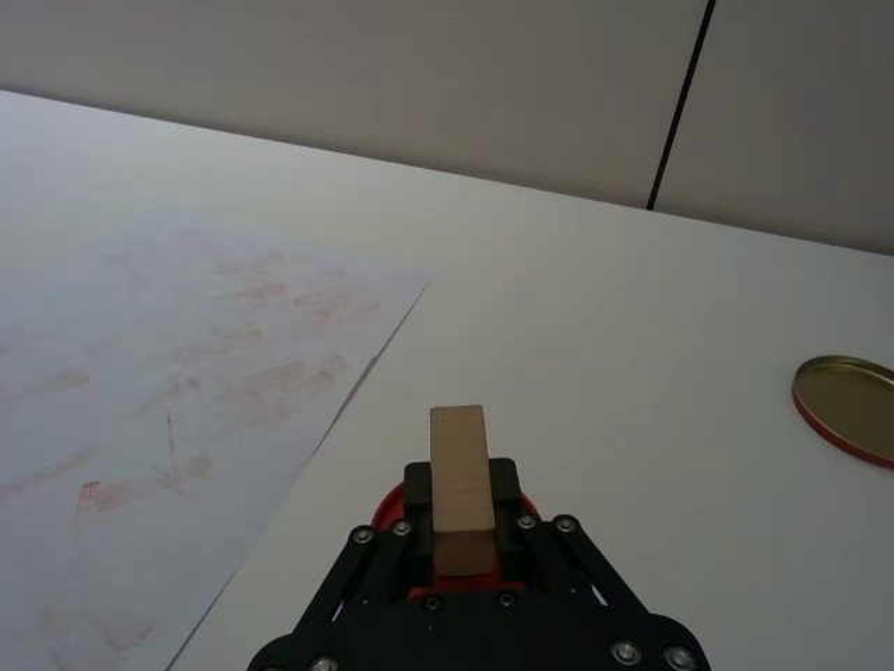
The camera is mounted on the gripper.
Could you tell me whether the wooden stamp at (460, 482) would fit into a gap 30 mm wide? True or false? true
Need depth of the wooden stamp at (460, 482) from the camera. approx. 17 cm
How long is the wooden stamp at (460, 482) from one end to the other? approx. 5 cm
